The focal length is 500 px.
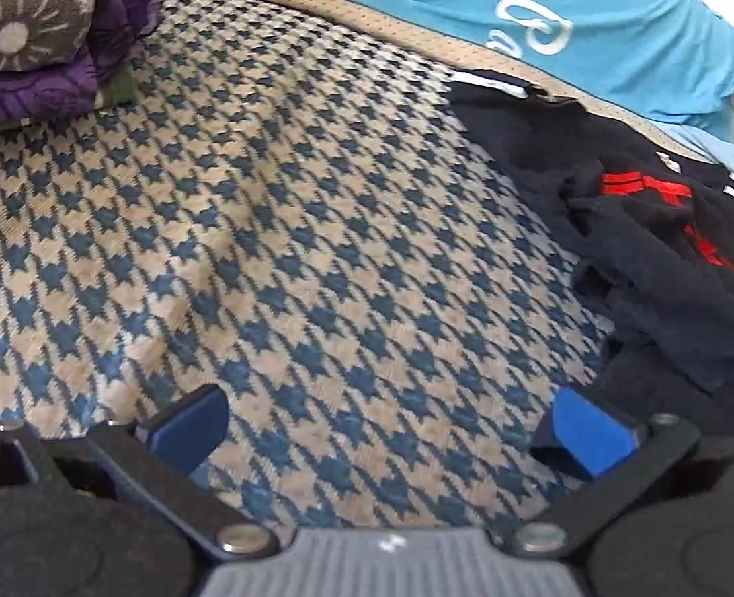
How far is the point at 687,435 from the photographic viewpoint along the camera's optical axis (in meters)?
0.08

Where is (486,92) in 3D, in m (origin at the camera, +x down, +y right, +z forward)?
(-0.146, 0.084, 0.328)

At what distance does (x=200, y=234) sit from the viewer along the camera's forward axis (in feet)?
0.74

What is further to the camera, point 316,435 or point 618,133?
point 618,133

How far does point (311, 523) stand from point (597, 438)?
108mm

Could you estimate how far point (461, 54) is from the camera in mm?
426

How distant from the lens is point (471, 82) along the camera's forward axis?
1.079 feet

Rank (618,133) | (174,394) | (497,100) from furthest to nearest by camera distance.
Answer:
(618,133) → (497,100) → (174,394)

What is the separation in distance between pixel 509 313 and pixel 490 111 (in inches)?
6.33

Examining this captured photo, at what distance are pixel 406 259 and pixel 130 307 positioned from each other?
143 mm

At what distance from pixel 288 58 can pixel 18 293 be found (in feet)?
0.86

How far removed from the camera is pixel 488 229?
30.3 centimetres

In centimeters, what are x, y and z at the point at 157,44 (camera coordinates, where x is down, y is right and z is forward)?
(-18.9, -16.2, 32.2)

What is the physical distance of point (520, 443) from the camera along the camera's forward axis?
216 mm

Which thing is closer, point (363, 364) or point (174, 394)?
point (174, 394)

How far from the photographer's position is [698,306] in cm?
21.4

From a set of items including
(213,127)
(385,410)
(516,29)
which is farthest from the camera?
(516,29)

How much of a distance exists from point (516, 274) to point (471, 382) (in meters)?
0.09

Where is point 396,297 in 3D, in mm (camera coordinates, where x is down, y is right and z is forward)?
(-1, 15, 250)

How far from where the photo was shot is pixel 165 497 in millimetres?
72

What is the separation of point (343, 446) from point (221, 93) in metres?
0.25

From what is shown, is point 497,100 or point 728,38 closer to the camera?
point 497,100

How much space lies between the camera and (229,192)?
247mm
